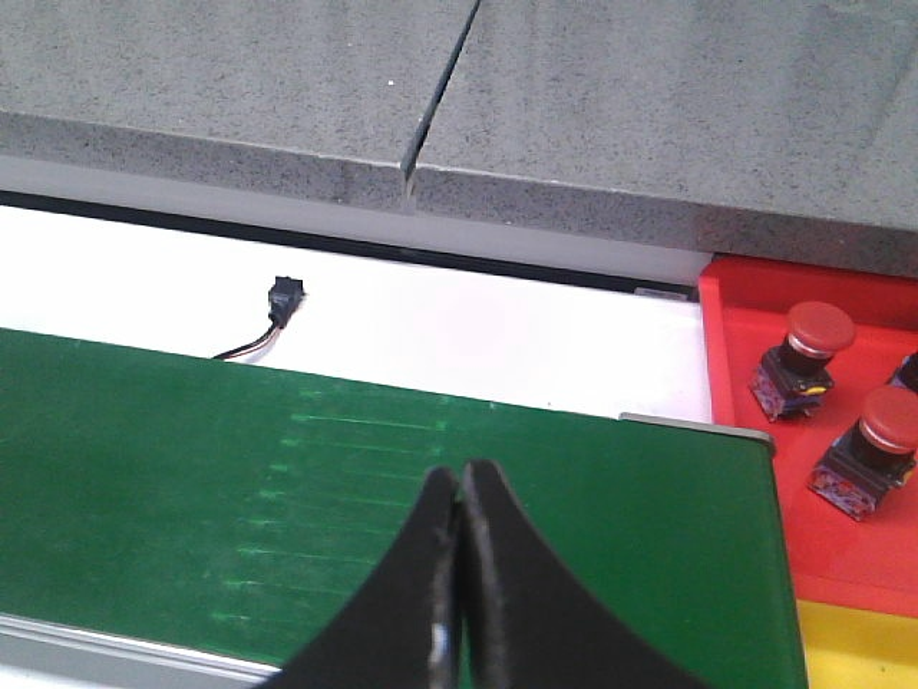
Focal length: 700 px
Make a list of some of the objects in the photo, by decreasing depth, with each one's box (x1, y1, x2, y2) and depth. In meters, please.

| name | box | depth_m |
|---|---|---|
| black cable connector | [214, 277, 306, 360] | 0.511 |
| red tray | [699, 258, 918, 617] | 0.392 |
| yellow tray | [798, 601, 918, 689] | 0.354 |
| green board | [0, 330, 806, 689] | 0.329 |

